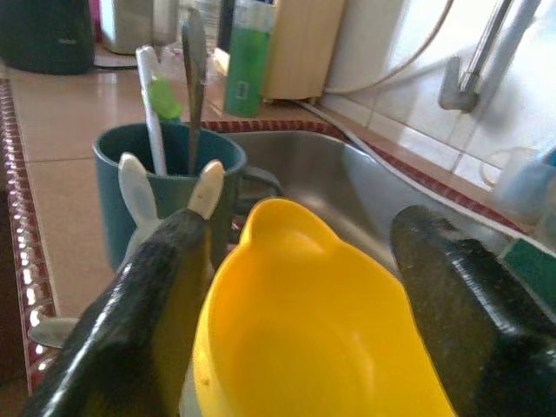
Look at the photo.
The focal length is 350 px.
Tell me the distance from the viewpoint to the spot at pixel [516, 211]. 44.1 cm.
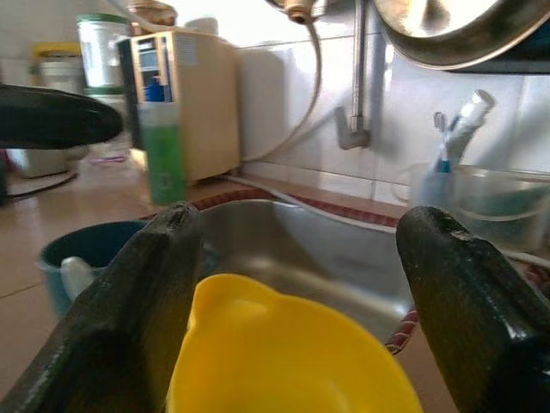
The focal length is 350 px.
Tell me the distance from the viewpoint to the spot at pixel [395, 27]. 47.1 cm.
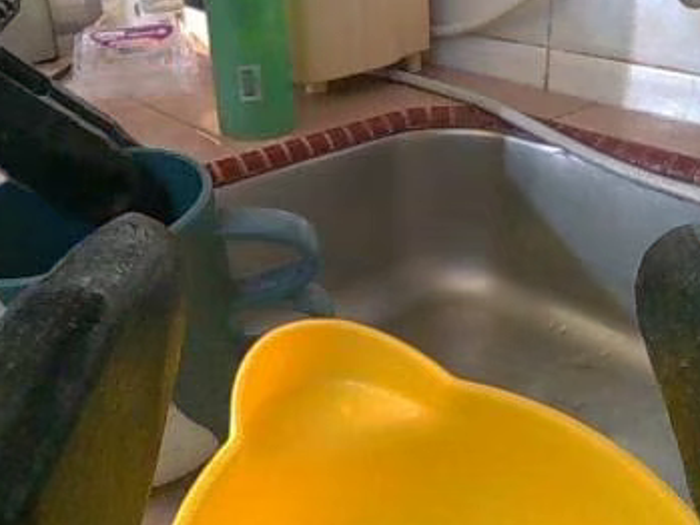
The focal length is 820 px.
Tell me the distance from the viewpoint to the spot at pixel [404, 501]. 18.6 cm.
